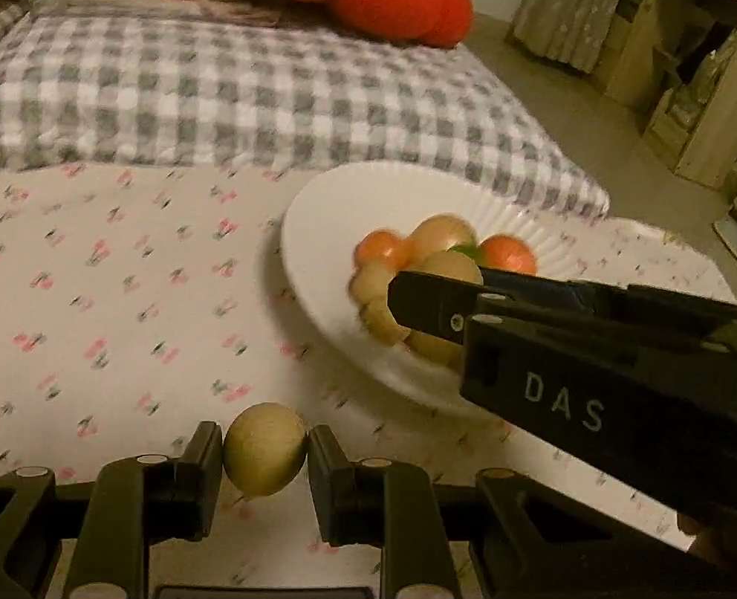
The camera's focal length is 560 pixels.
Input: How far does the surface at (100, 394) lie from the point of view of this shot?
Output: 0.26 m
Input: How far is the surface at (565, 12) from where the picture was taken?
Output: 2.00 m
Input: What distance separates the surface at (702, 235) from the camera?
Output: 1.51 m
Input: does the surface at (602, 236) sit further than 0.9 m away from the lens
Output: no
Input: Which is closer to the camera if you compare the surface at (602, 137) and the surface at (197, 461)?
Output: the surface at (197, 461)
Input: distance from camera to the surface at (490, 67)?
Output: 1.97 m
